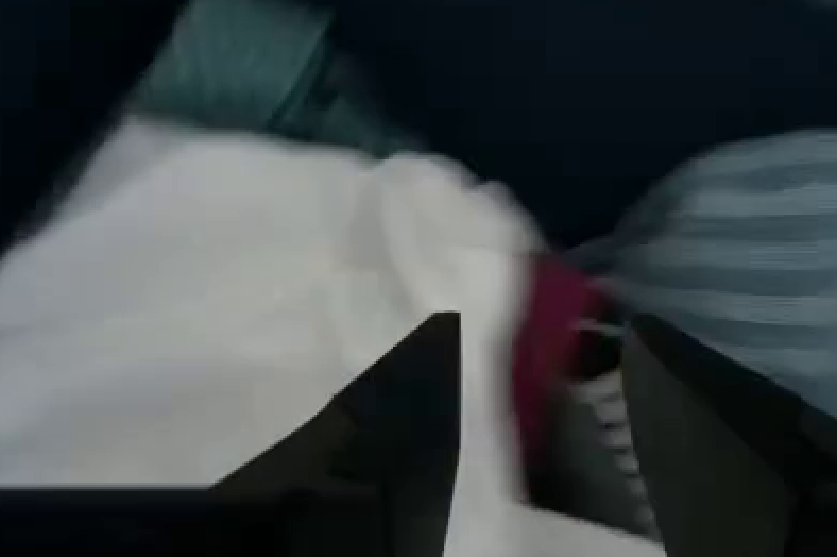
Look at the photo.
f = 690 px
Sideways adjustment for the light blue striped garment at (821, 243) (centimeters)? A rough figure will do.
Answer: right by 9
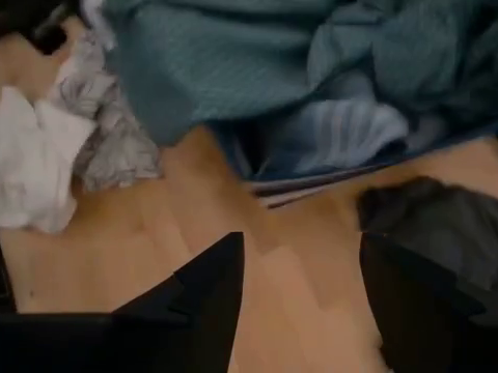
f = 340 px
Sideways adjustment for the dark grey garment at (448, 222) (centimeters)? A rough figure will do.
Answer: right by 22
